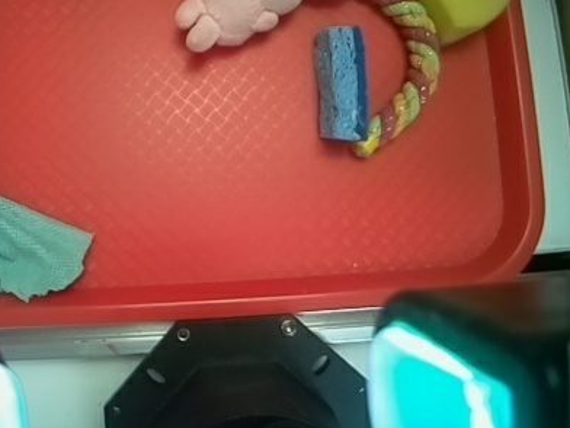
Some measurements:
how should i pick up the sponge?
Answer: squeeze it gently from its two long sides, since it's soft and will give a bit.
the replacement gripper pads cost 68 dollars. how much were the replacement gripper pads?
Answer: 68 dollars
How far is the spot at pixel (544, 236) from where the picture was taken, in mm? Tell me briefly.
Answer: 328 millimetres or so.
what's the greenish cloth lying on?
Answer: it's lying on the red tray, over at the left side.
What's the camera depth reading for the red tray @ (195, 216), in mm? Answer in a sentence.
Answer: I'd say 283 millimetres.
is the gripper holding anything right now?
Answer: no, it doesn't look like it's holding anything.
